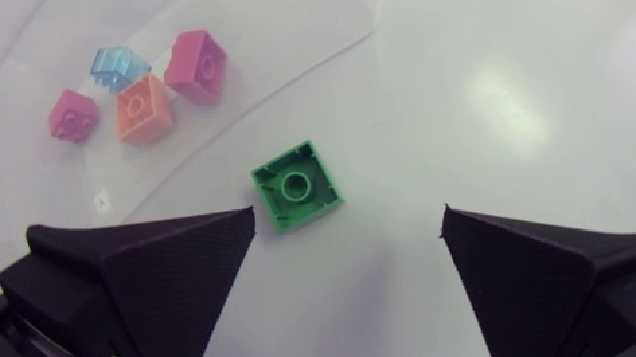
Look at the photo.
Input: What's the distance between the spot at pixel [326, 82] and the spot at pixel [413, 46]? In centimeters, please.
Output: About 5.6 centimeters, straight-line.
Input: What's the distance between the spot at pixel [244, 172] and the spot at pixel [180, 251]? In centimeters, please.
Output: About 9.9 centimeters, straight-line.
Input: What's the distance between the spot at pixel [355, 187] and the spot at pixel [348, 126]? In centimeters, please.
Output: About 3.2 centimeters, straight-line.
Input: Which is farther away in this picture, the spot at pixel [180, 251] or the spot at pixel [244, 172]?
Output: The spot at pixel [244, 172] is further away.
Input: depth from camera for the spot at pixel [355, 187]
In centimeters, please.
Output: It's roughly 15.2 centimeters from the lens.
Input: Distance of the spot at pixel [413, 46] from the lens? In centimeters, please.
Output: About 15.8 centimeters from the camera.
